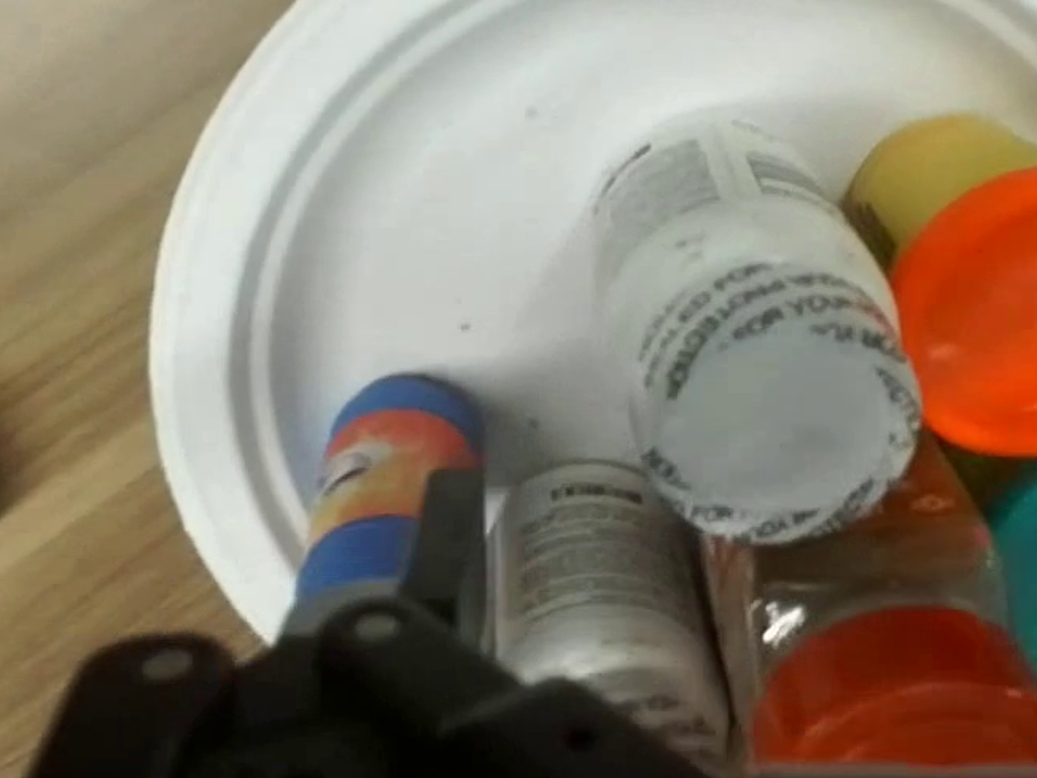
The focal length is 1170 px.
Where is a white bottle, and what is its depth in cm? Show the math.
Pixel: (741, 283)
Opposite edges: (619, 365), (888, 289)
Apparent size = √((888 - 619)² + (365 - 289)²) = 280 px
Real size ≈ 4.1 cm
Distance from the camera = focal length × real size / apparent size = 1170 × 4.1 / 280 = 17.1 cm
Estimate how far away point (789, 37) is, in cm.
21.4
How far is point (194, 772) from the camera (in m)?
0.10
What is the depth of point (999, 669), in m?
0.16
